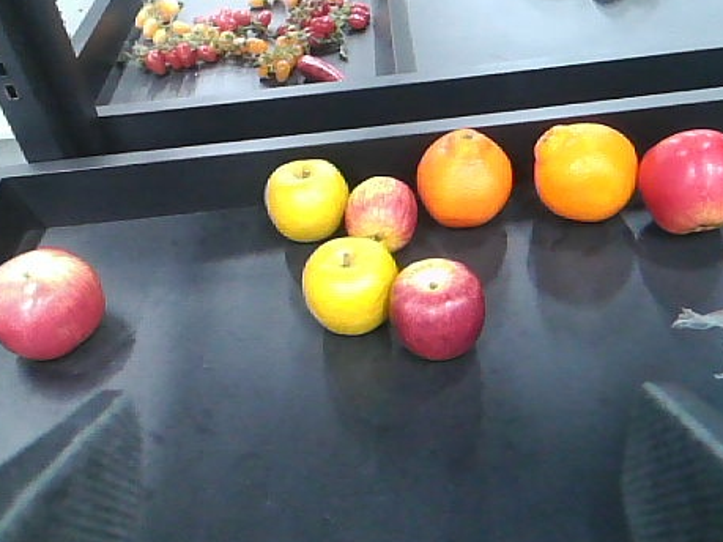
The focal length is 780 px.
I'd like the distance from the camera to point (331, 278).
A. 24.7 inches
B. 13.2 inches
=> A
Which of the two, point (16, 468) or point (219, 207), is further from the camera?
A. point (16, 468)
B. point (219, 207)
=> B
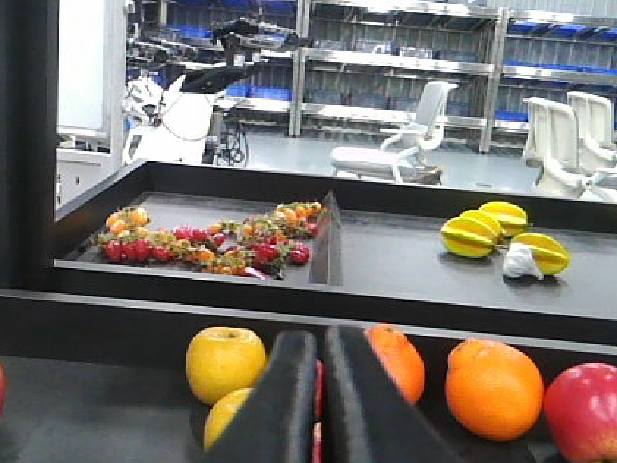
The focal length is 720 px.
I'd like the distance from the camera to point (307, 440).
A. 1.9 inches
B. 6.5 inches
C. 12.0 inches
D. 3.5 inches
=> D
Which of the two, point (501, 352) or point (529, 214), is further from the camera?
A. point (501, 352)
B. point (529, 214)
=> B
